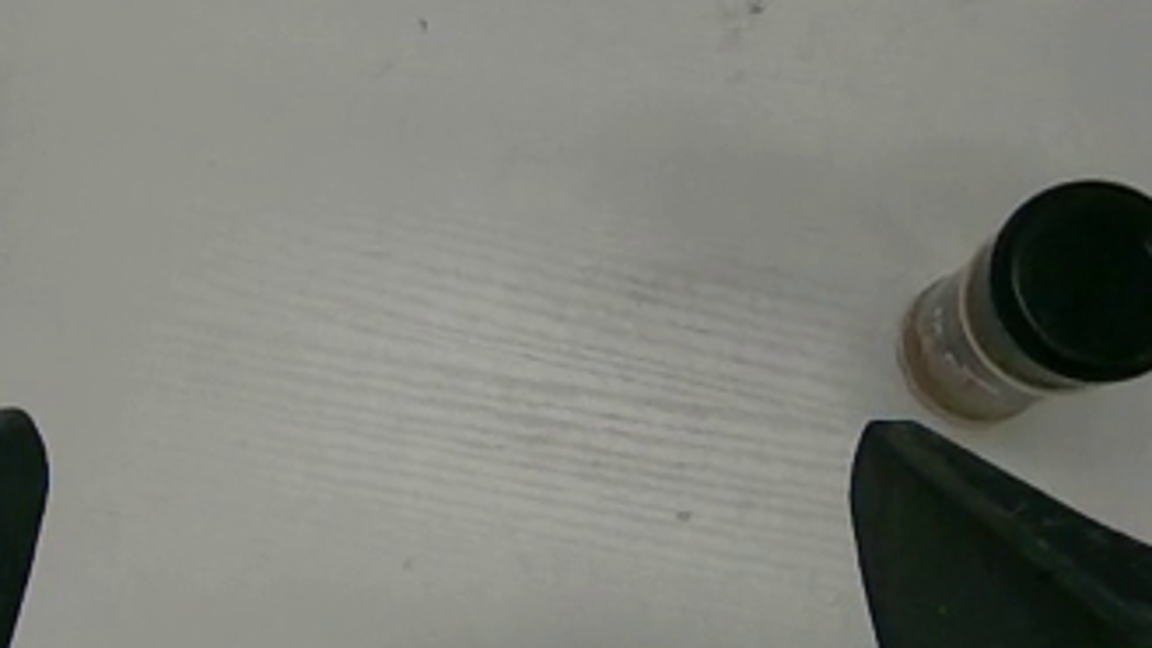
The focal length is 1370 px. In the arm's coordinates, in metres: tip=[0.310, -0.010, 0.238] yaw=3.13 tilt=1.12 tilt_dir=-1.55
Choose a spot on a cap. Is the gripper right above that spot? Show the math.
Cap: at (1097, 267)
Spot straight below the gripper: (530, 546)
Offset right in the picture ~ 0.114 m
Offset up in the picture ~ 0.048 m
Picture right, in the arm's axes = (cos(yaw), sin(yaw)) = (cos(3.13), sin(3.13)) = (-1.000, 0.012)
Picture up, in the arm's axes = (-sin(yaw), cos(yaw)) = (-0.012, -1.000)
Move = offset right * picture right + offset up * picture up = 0.114 * (-1.000, 0.012) + 0.048 * (-0.012, -1.000) = (-0.115, -0.047) m
Target = tip + move = (0.310, -0.010) + (-0.115, -0.047) = (0.195, -0.057) m
Length of the move = sqrt((-0.115)**2 + (-0.047)**2) = 0.124 m
Lined up (within 0.02 m)? 0.124 >= 0.02, so no
